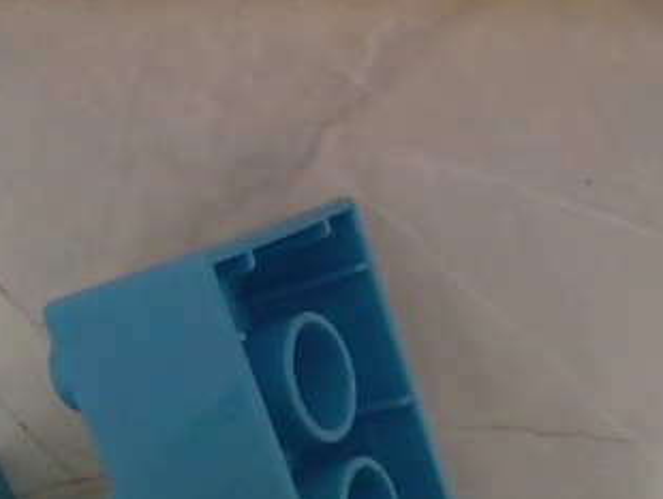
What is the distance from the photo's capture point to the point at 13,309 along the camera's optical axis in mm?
102

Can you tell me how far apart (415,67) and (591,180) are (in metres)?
0.026

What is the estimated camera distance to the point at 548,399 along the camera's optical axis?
108 millimetres

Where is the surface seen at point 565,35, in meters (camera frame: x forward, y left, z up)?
(0.106, -0.029, 0.026)

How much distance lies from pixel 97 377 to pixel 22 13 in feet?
0.170

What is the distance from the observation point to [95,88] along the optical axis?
0.102m

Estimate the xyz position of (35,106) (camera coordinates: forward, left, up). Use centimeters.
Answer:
(10.1, 3.5, 1.7)

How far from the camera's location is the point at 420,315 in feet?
0.347

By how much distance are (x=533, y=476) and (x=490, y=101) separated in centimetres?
4.8

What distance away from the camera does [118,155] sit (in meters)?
0.102

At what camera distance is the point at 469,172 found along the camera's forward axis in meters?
0.106

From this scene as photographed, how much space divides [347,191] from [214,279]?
0.133 ft

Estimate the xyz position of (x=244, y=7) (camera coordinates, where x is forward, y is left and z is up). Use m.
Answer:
(0.103, 0.010, 0.028)

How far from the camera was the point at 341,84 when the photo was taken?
104 mm

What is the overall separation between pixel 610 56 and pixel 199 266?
2.57 inches

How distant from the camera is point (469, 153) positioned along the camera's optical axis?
105 mm

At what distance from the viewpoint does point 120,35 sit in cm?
10.2

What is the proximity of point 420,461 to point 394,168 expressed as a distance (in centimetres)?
3.6
